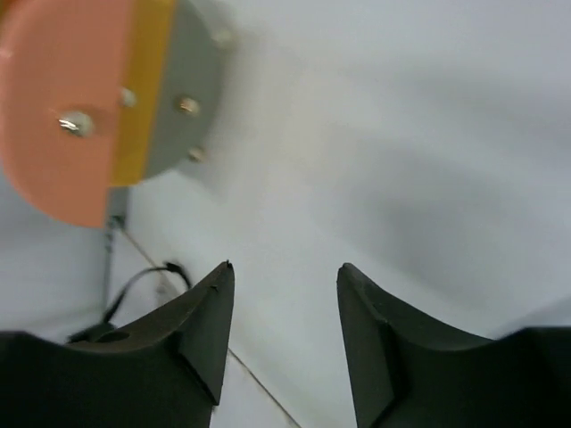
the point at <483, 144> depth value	10.1 inches.
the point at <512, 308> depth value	10.0 inches.
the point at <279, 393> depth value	17.3 inches.
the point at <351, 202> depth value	13.3 inches.
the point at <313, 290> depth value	15.1 inches.
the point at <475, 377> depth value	1.8 inches.
